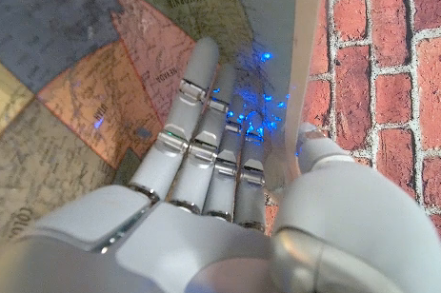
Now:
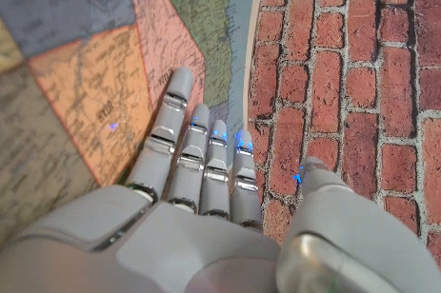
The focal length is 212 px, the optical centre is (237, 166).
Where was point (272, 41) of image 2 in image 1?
out of view
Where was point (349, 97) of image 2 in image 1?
[337, 31]
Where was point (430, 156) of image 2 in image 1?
[425, 80]
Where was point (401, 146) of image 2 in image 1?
[395, 75]
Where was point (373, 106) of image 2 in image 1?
[364, 36]
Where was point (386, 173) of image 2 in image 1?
[380, 106]
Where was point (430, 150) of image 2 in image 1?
[425, 74]
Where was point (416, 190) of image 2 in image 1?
[412, 119]
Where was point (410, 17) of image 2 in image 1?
out of view
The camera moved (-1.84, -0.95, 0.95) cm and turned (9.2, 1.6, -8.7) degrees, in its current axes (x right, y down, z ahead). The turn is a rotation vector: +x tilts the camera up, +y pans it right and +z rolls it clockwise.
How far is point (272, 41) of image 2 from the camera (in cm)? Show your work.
Same point in image 1: out of view, so can't triangulate
Estimated depth ≈ 51.6 cm
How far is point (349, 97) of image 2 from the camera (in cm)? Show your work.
Same point in image 1: (337, 31)
Lens distortion: small, but non-square pixels can throw off triangulation
Estimated depth ≈ 44.4 cm
